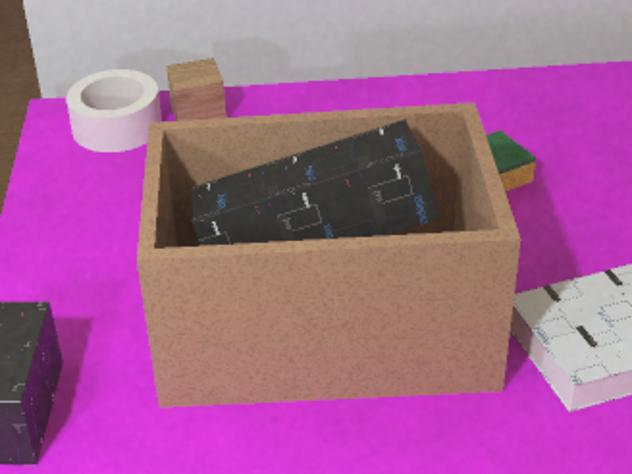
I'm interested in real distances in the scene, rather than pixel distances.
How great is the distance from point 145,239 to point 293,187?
138mm

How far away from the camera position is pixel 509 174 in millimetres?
1207

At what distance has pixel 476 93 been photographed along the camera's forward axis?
1.378 metres

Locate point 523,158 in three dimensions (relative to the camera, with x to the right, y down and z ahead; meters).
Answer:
(0.217, -0.082, 1.211)

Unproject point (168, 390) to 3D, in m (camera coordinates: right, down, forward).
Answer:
(-0.128, 0.134, 0.972)

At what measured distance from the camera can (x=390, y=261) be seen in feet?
2.938

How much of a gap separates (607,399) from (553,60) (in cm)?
68.4

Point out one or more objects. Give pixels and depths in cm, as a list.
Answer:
- book (629, 330): 100.8 cm
- box (320, 193): 95.5 cm
- cube (197, 91): 130.2 cm

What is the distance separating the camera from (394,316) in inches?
36.76

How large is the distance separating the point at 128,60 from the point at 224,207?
609 mm

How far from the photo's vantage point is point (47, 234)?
3.872 feet

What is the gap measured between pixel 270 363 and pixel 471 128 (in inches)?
10.81

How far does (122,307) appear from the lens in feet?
3.569

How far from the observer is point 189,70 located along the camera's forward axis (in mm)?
1326

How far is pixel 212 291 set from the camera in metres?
0.904
